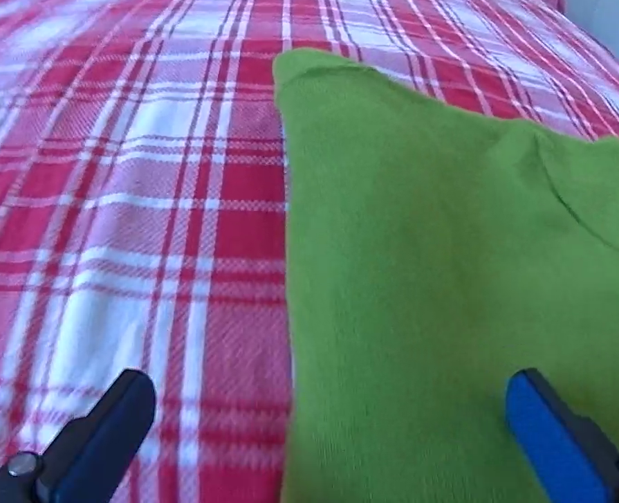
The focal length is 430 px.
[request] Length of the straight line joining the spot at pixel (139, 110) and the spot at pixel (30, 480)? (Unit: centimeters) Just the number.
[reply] 24.5
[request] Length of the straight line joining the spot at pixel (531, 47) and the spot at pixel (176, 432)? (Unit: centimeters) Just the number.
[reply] 58.5
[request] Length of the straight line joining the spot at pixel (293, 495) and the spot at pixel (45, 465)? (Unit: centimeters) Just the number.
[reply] 7.4
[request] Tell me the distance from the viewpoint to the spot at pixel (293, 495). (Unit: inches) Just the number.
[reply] 4.4
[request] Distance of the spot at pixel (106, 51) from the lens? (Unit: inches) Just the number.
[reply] 11.9
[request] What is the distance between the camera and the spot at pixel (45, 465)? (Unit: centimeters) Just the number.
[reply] 6.4
